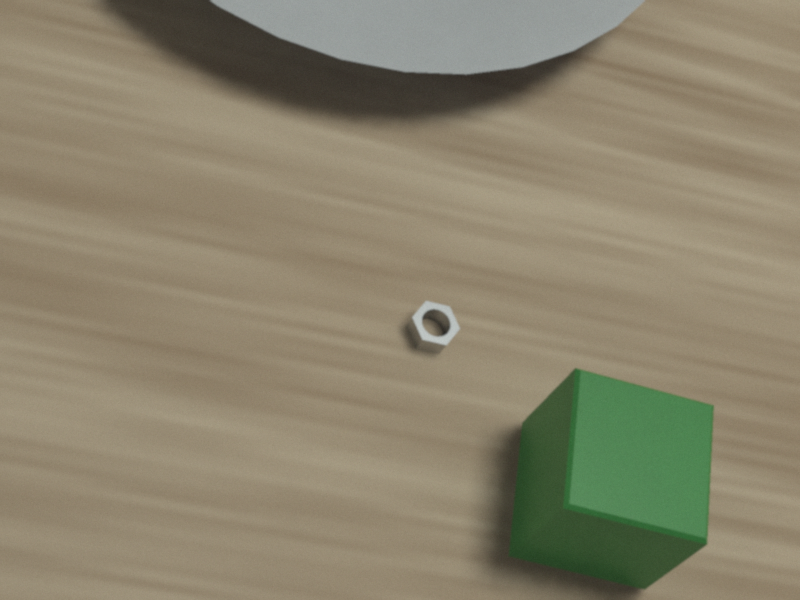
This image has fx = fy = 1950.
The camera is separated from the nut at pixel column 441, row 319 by 43 cm.
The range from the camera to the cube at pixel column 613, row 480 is 39 cm.
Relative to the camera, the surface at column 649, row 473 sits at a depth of 40 cm.
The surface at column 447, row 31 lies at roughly 45 cm from the camera.
